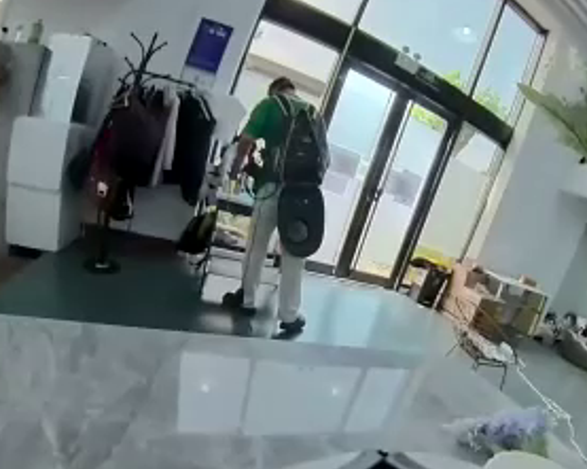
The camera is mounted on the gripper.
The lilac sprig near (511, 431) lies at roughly thirty-six centimetres from the camera.
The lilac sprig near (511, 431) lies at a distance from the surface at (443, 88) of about four hundred two centimetres.
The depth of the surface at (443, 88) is three hundred forty-nine centimetres.
